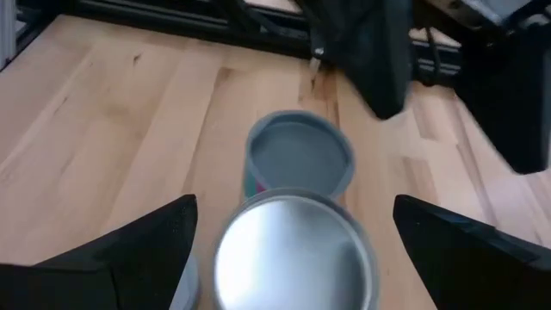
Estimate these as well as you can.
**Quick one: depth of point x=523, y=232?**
~254mm

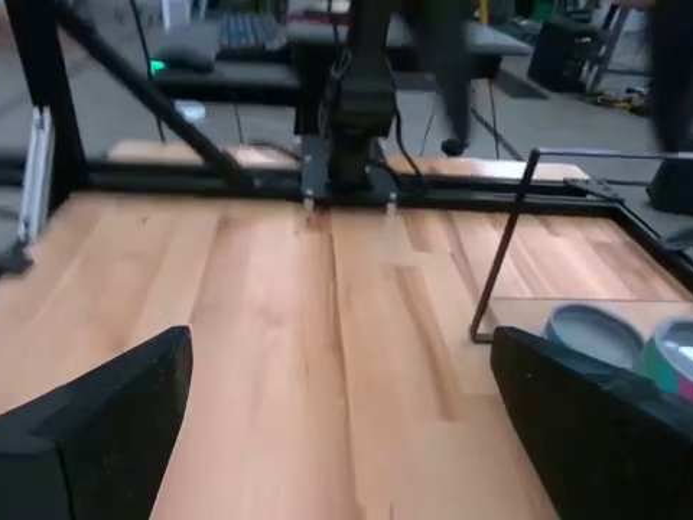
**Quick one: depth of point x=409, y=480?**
~315mm

